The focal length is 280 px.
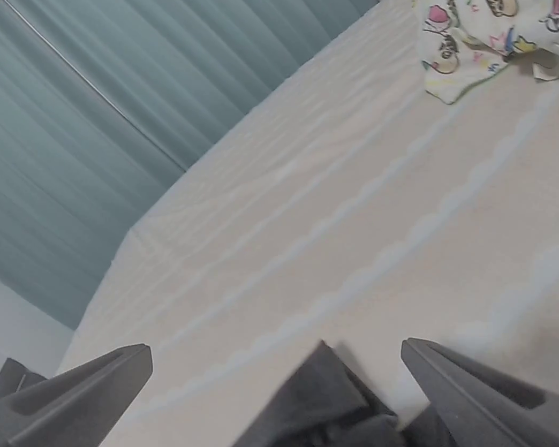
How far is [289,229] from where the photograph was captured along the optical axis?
0.282 metres

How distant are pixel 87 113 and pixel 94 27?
42.1 centimetres

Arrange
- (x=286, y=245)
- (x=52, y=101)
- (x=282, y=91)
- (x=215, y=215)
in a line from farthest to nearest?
1. (x=52, y=101)
2. (x=282, y=91)
3. (x=215, y=215)
4. (x=286, y=245)

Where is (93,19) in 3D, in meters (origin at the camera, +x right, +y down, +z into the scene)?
(-0.857, -0.938, 0.925)

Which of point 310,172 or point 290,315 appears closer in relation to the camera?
point 290,315

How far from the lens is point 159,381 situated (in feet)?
0.834

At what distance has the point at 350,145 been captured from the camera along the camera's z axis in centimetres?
31.0

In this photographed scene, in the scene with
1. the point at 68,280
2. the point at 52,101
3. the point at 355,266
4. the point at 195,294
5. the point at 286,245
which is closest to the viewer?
the point at 355,266

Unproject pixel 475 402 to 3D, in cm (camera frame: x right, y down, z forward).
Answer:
(4.8, 4.4, 5.3)

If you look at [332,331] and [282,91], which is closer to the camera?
[332,331]

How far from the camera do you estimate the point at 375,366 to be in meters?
0.138

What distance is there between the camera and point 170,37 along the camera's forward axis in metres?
1.053

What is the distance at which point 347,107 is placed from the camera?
1.264 feet

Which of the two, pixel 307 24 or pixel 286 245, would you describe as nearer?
pixel 286 245

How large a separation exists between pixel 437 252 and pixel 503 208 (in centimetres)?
4.9

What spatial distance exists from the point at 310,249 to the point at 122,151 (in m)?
1.382

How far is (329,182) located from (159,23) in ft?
4.168

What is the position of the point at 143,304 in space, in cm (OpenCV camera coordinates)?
(-22.9, 13.8, 43.0)

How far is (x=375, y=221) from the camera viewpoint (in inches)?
8.25

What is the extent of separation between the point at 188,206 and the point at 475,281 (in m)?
0.611

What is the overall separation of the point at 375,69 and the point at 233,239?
1.177 feet

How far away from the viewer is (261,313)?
22.8 cm

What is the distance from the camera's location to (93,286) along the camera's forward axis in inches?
66.54
